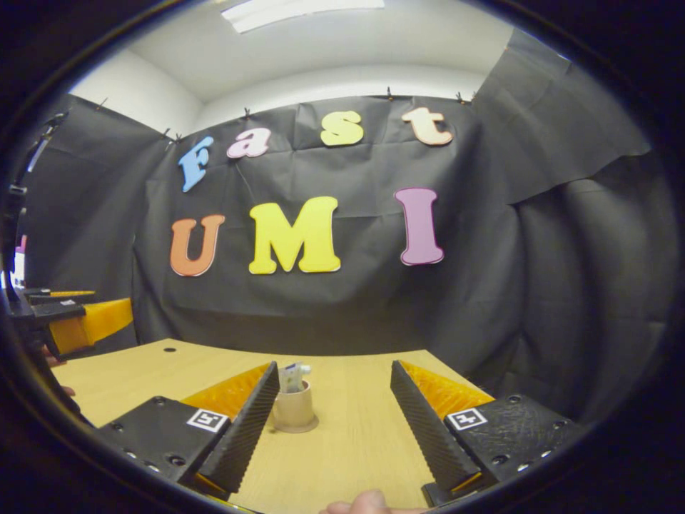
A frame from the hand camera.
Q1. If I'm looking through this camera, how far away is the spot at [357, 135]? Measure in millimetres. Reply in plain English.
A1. From the lens, the spot at [357, 135] is about 908 mm away.

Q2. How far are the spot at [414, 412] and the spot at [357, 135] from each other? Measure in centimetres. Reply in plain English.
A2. The 3D distance between the spot at [414, 412] and the spot at [357, 135] comes to 109.2 cm.

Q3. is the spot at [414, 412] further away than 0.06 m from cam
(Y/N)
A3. Y.

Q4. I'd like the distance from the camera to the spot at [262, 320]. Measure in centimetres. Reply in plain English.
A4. The distance from the camera to the spot at [262, 320] is 74.1 cm.

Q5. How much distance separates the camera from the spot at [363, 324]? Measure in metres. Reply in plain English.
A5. From where the picture was taken, the spot at [363, 324] is about 0.727 m away.

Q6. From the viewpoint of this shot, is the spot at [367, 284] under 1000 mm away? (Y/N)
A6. Y.

